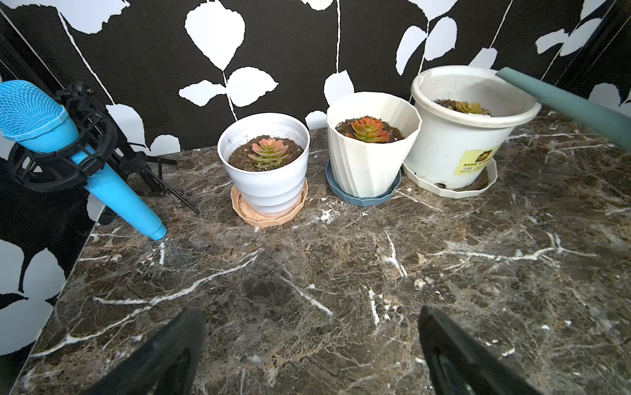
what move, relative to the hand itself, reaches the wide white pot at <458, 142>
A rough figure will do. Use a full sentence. Getting the fingertips onto the wide white pot at <458, 142> requires moving 8 inches to the right, 0 inches up and 10 inches forward.
